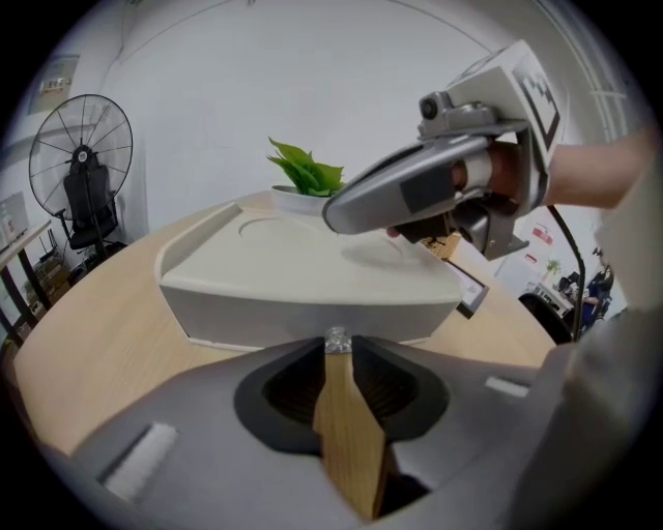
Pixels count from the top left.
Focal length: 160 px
<question>How far do you reckon the surface at (271, 332) is from the surface at (345, 237), in metres?</question>
<answer>About 0.121 m</answer>
<question>Order the surface at (452, 186) and the surface at (271, 332) by distance to the camera: which is closest?</question>
<answer>The surface at (452, 186)</answer>
<question>If I drew a straight line from the surface at (313, 165) to the surface at (465, 300), how long would it be, in metres?</question>
<answer>About 0.347 m</answer>
<question>what is distance of the surface at (298, 265) to the camera
In metres, please.</question>
<answer>About 0.110 m</answer>
<question>I'd like the distance from the camera to the surface at (465, 300). In metres, please.</question>
<answer>About 0.236 m</answer>
<question>From where this photo was taken, how far away is the surface at (313, 278), in metres?</question>
<answer>About 0.101 m</answer>
<question>Distance of the surface at (345, 237) from camera < 0.4 m? Answer yes or no.</question>
<answer>Yes</answer>
